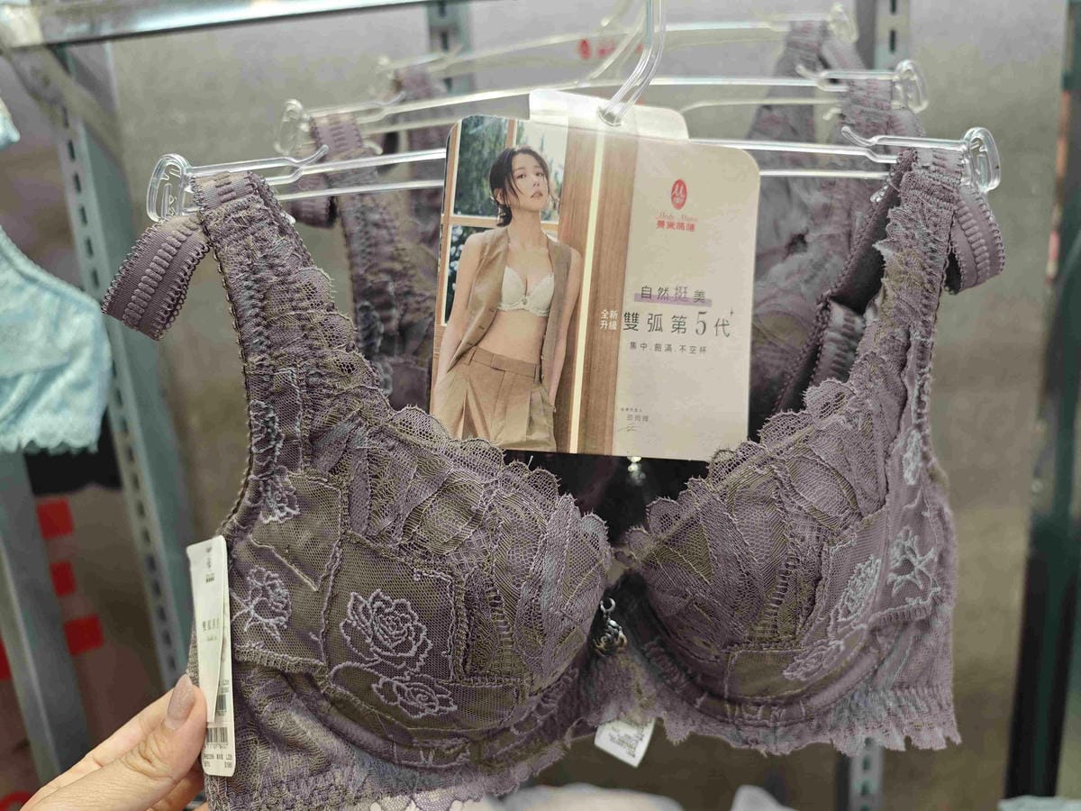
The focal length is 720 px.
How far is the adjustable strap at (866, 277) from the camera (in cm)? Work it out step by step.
Endpoints: (936, 152), (797, 409)
Physical size ≈ 11.6 cm
Size in pixels = √((936 − 797)² + (409 − 152)²) = 292 px
Depth = focal length × physical size / size in pixels = 720 × 11.6 / 292 = 28.6 cm
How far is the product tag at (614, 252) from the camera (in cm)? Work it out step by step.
Endpoints: (593, 97), (593, 455)
Physical size ≈ 13.5 cm
Size in pixels = 455 − 97 = 358 px
Depth = focal length × physical size / size in pixels = 720 × 13.5 / 358 = 27.2 cm
